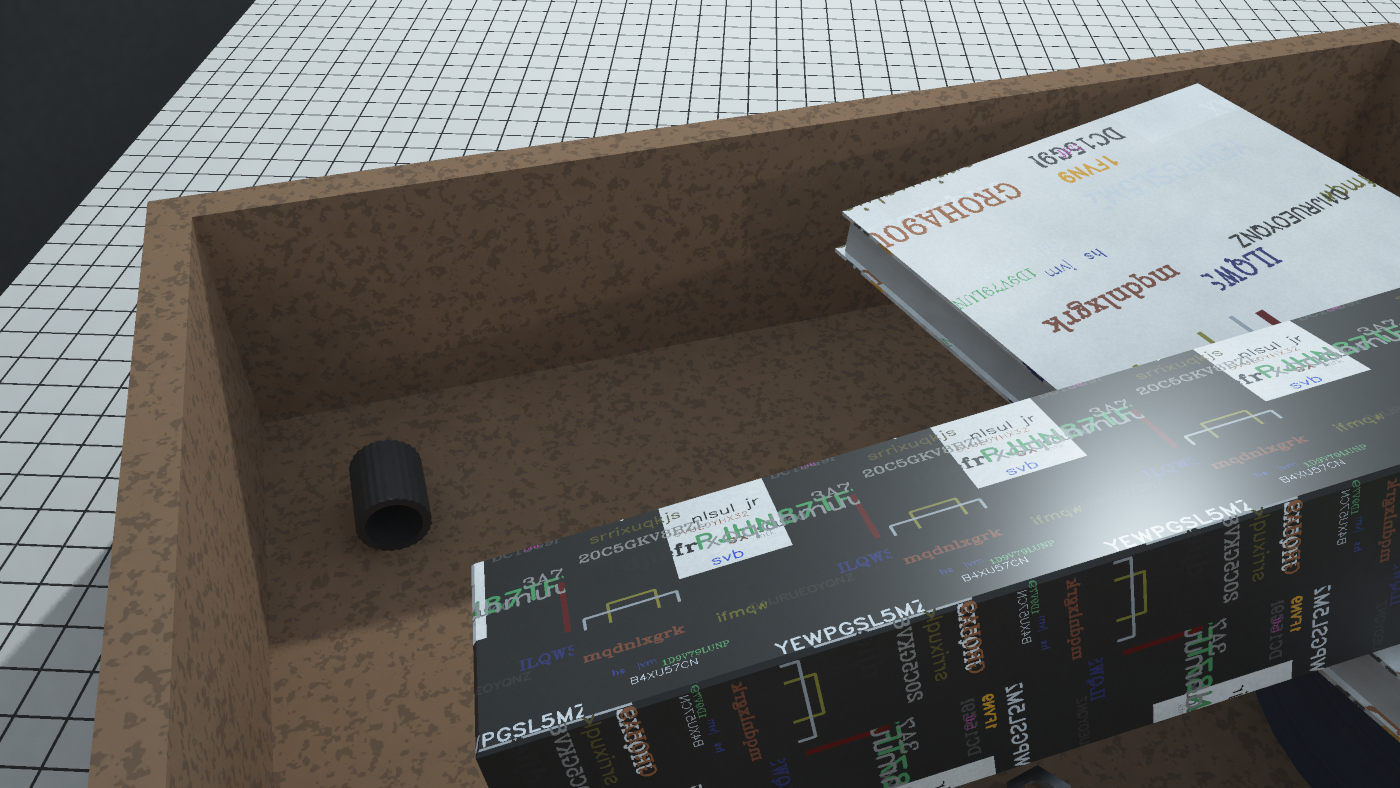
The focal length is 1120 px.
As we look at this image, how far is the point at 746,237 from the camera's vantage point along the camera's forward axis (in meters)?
0.34

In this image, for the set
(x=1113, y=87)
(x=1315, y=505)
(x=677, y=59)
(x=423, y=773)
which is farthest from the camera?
(x=677, y=59)

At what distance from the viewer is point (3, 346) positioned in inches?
14.42

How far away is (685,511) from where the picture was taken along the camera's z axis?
20.7 centimetres

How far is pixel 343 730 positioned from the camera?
25.8 centimetres

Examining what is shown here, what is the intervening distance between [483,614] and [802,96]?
0.36 metres

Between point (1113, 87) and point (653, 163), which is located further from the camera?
point (1113, 87)

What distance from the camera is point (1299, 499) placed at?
0.17 meters

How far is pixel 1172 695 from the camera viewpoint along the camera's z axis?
18.8 cm

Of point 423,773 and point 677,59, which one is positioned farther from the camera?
point 677,59

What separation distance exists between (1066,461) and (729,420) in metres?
0.15

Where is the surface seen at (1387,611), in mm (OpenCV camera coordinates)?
(116, 37, 189)

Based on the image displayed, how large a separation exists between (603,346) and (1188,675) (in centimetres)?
21.2

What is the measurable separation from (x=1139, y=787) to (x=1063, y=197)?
14.4 cm

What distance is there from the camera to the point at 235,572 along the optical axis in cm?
25.2

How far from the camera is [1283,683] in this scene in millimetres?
254

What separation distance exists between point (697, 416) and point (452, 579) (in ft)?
0.29

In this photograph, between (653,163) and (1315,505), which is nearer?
(1315,505)

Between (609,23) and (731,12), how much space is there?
0.206ft

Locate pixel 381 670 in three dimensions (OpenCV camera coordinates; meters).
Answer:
(-0.077, 0.066, 0.270)

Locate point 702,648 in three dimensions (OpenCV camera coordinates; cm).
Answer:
(0.0, 3.9, 17.4)

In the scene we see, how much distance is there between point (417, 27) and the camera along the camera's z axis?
555mm

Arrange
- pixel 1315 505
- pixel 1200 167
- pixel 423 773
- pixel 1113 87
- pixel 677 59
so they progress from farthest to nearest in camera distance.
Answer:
pixel 677 59 > pixel 1113 87 > pixel 1200 167 > pixel 423 773 > pixel 1315 505
